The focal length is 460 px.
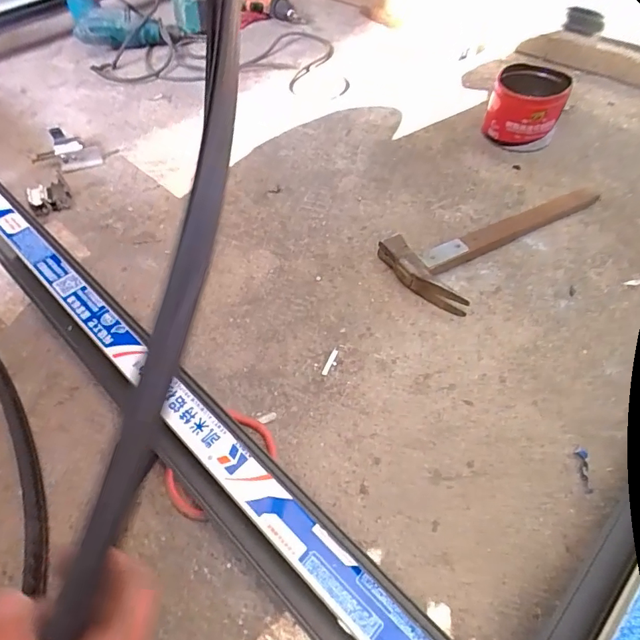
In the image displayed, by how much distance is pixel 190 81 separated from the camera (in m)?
1.04

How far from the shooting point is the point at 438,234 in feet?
2.13

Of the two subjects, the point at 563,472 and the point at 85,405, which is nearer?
the point at 563,472

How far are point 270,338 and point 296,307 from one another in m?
0.06

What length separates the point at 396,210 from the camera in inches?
26.83

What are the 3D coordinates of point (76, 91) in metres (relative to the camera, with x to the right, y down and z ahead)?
(-0.567, -0.532, 1.080)

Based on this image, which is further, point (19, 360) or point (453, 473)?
point (19, 360)

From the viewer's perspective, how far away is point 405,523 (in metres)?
0.41

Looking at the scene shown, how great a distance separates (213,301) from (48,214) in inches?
13.78

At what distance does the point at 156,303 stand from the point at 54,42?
1.13 m

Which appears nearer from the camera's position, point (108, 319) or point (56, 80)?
point (108, 319)

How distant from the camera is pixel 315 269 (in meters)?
0.62

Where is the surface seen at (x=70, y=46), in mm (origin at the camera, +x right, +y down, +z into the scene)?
(-676, -743, 1260)

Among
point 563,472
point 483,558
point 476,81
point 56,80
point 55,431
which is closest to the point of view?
point 483,558

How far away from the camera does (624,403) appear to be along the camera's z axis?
47.0 centimetres

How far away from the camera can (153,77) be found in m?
1.12

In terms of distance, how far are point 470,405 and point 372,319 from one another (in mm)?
150

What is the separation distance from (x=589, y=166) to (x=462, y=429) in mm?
521

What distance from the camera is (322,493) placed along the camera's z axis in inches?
17.05

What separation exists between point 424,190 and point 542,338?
0.955ft

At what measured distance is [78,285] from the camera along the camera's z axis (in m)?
0.47

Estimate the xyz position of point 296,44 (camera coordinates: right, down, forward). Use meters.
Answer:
(-0.061, -0.718, 1.208)

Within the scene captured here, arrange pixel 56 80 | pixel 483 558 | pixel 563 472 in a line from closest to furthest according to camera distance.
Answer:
pixel 483 558 → pixel 563 472 → pixel 56 80
